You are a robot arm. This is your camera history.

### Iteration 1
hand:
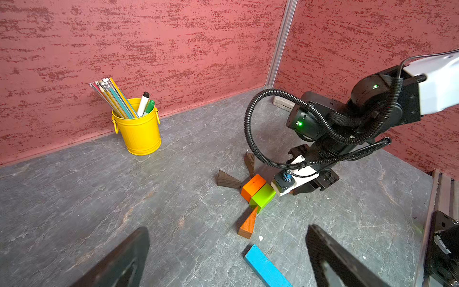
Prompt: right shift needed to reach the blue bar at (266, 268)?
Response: yes

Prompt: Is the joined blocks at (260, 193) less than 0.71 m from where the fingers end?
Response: yes


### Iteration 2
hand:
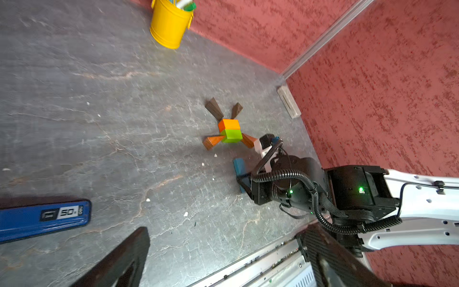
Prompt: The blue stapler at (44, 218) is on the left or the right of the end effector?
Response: left

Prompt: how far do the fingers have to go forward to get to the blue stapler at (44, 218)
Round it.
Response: around 0.07 m

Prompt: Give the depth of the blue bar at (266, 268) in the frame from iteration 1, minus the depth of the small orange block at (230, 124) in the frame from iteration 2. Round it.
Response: -0.19 m

